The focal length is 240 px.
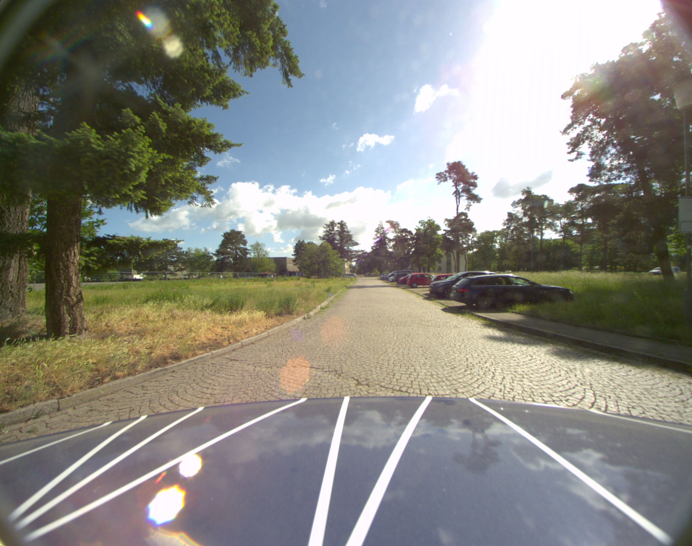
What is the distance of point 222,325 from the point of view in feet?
22.8

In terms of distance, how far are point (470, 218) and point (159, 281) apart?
228 feet

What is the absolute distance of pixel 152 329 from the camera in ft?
19.4

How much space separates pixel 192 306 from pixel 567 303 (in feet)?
44.0

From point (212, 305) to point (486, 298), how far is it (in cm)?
1110

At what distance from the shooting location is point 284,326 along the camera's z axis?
7.72 meters

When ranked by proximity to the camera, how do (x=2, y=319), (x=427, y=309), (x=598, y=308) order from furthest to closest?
(x=427, y=309) → (x=598, y=308) → (x=2, y=319)

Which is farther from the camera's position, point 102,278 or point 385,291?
point 385,291

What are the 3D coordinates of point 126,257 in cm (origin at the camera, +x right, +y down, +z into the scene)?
(-522, -43, 575)

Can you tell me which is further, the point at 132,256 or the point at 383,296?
the point at 383,296

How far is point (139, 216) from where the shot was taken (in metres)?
5.61

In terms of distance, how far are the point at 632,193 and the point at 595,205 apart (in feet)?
132

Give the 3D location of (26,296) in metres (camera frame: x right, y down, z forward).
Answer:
(-8.05, 0.51, 6.10)

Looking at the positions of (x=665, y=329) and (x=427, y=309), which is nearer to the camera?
(x=665, y=329)

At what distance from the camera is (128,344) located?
16.5ft

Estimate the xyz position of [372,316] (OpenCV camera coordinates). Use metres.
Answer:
(1.00, 1.59, 9.58)

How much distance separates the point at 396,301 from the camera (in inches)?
555

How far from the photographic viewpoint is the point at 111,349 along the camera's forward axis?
4241mm

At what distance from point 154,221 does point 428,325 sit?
8.09 metres

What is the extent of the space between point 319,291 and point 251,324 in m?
10.4

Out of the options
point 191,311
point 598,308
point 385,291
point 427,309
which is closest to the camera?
point 598,308

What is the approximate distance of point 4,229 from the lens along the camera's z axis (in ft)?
17.4

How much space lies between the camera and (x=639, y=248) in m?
21.0
